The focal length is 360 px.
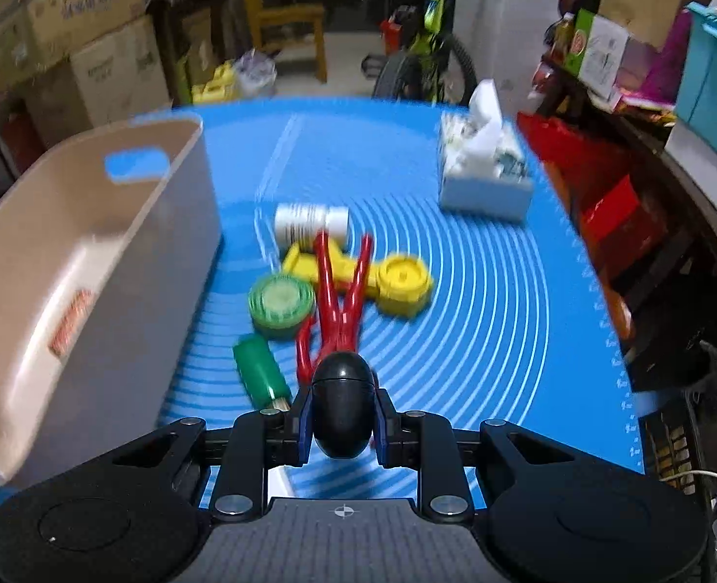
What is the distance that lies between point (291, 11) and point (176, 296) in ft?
6.22

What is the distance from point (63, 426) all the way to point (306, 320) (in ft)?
0.58

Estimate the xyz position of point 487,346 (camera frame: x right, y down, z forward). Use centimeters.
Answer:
(9.9, 4.1, 26.5)

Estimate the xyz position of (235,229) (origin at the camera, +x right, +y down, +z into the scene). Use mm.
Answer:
(-120, -62, 342)

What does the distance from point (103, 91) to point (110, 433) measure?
1.00 meters

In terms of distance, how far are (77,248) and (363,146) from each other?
364 mm

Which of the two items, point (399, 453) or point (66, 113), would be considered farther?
point (66, 113)

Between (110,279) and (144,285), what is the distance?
3.5cm

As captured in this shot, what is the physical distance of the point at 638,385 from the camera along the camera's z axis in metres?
0.67

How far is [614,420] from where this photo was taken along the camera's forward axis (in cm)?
22.4

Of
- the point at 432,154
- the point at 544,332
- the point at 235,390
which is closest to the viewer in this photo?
the point at 235,390

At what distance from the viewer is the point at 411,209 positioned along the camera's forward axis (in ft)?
1.19

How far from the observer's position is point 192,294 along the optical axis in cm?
25.9

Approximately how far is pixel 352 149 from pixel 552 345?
0.32m

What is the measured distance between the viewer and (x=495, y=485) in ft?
0.23

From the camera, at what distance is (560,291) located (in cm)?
30.1

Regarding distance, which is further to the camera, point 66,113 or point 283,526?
point 66,113

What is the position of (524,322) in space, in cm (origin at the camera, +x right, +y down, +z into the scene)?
(13.7, 2.4, 27.9)

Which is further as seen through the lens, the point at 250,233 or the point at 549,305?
the point at 250,233

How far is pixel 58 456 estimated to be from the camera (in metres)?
0.11

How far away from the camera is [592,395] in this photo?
0.24m

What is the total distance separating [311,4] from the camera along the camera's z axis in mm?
1545

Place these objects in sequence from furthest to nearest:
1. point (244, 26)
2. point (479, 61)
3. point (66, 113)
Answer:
point (244, 26)
point (479, 61)
point (66, 113)
